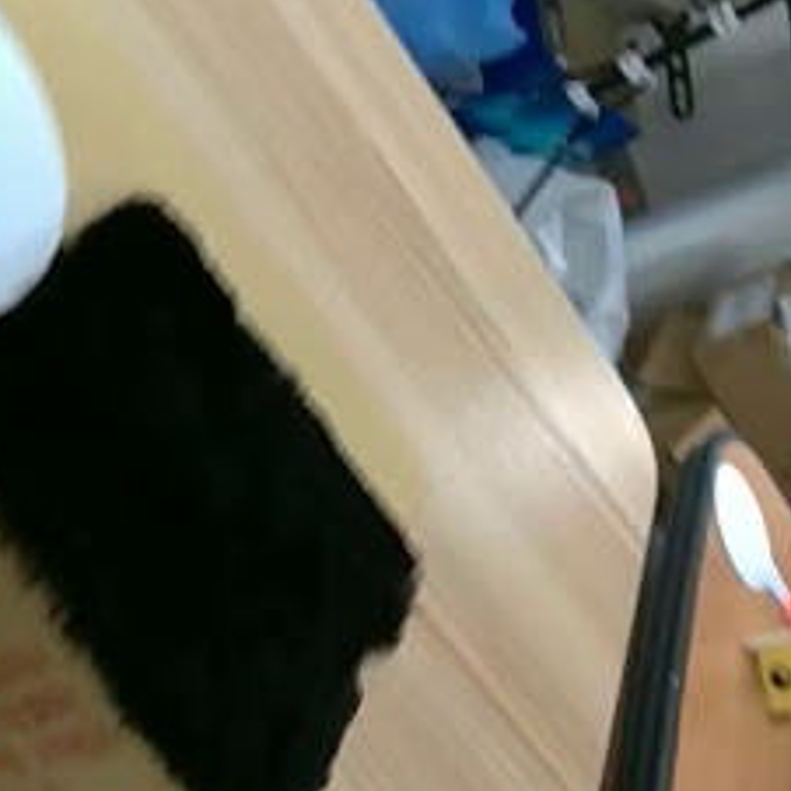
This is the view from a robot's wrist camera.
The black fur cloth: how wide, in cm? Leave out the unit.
8.9
